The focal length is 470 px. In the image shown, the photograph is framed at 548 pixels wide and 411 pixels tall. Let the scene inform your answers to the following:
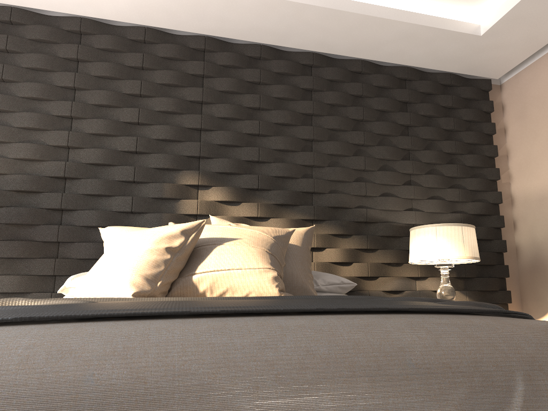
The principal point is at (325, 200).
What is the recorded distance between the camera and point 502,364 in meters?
1.12

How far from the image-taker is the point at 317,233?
3.35 metres

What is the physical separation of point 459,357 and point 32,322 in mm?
999

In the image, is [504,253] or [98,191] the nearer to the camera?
[98,191]

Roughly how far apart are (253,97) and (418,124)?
4.35 ft

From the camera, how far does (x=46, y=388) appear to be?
84 centimetres

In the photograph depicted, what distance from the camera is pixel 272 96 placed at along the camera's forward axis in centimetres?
344

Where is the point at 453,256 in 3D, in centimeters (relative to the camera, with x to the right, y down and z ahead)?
(79, 35, 292)

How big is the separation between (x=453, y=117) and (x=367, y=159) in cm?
91

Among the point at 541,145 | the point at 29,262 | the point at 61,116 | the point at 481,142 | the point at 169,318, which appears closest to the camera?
the point at 169,318

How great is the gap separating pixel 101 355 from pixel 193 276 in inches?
43.5

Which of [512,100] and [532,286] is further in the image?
[512,100]

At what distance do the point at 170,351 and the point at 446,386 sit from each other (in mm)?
598

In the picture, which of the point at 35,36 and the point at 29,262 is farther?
the point at 35,36

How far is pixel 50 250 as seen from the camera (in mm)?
2821

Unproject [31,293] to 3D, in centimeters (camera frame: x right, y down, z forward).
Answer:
(-171, 54, 273)

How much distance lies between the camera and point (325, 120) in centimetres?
353

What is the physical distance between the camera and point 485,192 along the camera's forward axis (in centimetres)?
384

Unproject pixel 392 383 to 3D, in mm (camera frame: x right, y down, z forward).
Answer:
(142, 394, 1013)

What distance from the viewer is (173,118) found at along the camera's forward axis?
10.5 ft

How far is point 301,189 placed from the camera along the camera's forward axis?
132 inches

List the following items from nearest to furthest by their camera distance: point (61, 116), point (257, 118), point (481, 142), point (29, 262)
point (29, 262) → point (61, 116) → point (257, 118) → point (481, 142)

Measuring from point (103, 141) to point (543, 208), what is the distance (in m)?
3.19
